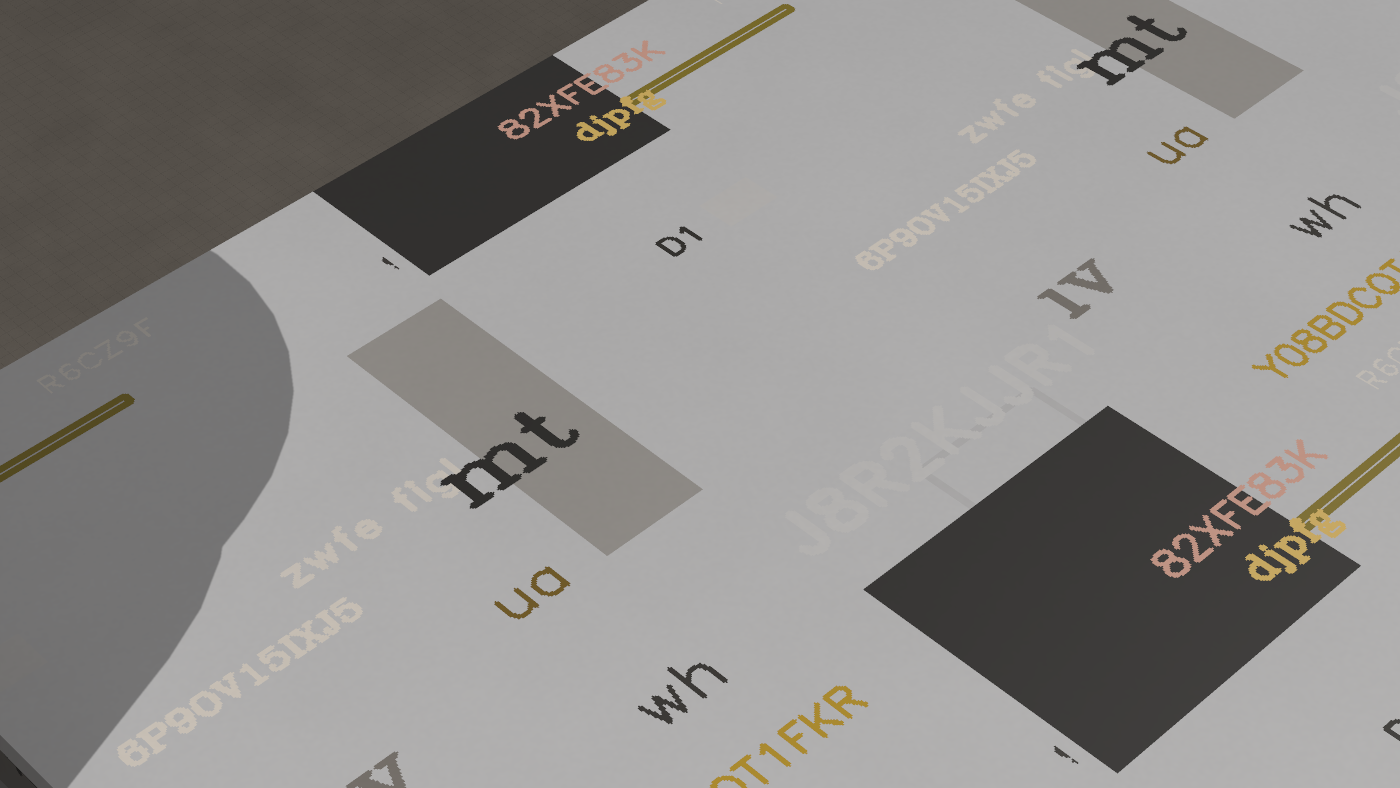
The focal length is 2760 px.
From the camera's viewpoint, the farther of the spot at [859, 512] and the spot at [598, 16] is the spot at [598, 16].
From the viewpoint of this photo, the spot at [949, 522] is 28.2 centimetres away.
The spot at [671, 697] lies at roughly 26.6 centimetres from the camera.
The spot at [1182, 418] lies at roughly 29.2 centimetres from the camera.
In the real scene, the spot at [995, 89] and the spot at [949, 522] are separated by 7.4 centimetres, point to point.
